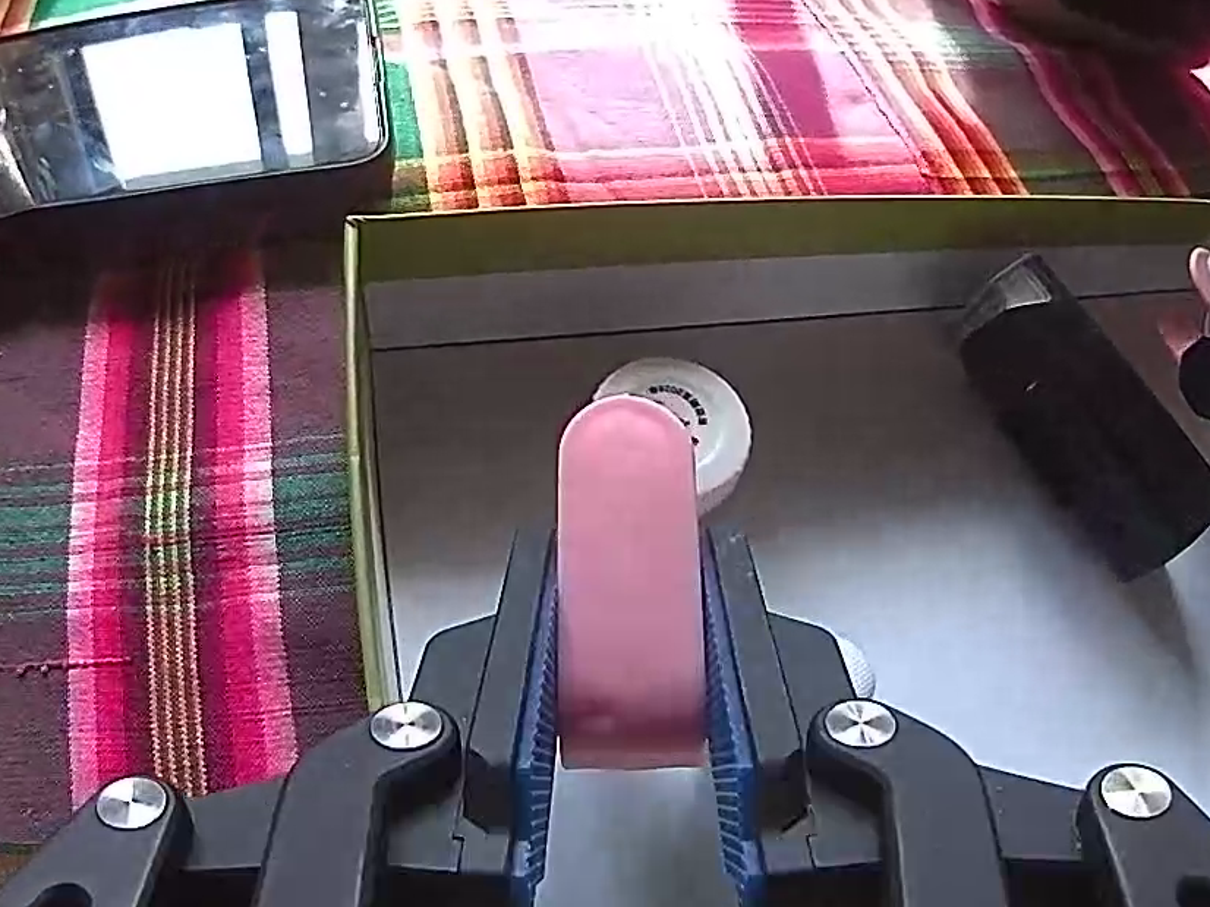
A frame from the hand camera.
Prompt: If the camera pans steadily, which direction, right or left, makes the dark phone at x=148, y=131 drop out of view soonest?
Response: right

Prompt: Poking the dark phone so it moves away from the image's vertical centre line: right or left side?
Response: right

